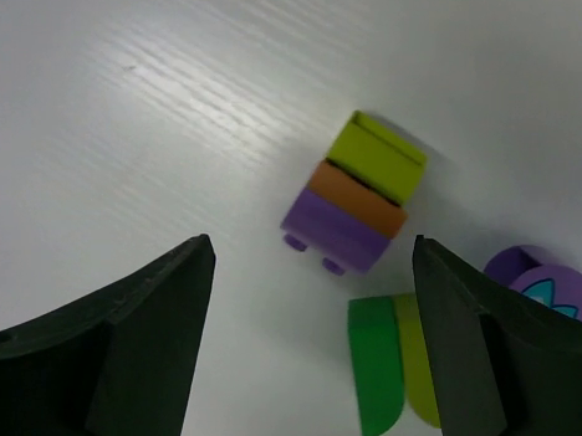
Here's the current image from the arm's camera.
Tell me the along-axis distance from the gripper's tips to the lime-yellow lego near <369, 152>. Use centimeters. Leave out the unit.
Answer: 4.7
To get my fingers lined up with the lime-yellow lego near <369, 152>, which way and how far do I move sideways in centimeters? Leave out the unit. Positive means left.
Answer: -2.0
